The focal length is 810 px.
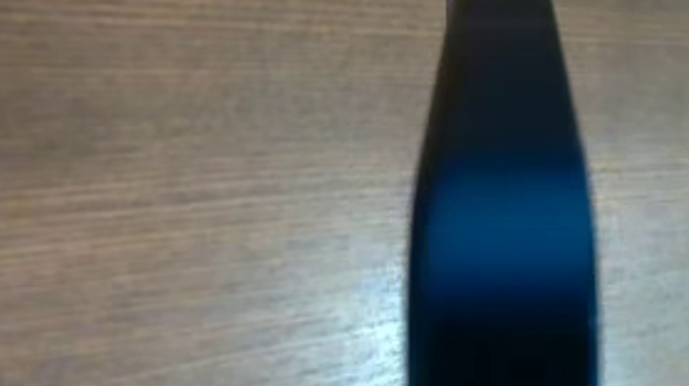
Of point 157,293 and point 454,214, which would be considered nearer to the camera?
point 454,214

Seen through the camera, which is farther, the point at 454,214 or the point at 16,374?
the point at 16,374

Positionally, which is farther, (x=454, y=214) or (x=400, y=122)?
(x=400, y=122)

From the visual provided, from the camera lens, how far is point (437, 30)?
22.1 cm

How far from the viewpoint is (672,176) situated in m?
0.272

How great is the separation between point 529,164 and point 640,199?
230 millimetres

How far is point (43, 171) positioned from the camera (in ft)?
0.655

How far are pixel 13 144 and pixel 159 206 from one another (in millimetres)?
35

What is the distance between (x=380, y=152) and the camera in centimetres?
22.8

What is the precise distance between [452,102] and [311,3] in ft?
0.482

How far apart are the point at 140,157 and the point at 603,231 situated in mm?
151

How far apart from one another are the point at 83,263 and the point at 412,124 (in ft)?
0.297

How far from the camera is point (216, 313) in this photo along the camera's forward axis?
22.7cm

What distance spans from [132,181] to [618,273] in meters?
0.167

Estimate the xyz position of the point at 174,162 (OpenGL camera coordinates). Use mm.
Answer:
(-40, 8, -209)

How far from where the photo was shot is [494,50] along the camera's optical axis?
7.4cm

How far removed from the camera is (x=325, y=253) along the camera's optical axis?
233 millimetres

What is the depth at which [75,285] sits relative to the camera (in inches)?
8.32

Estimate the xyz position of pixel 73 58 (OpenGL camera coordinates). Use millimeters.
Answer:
(-59, 30, -193)

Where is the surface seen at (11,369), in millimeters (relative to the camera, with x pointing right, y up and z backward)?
(-78, -42, -213)

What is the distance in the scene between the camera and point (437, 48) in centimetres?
22.3
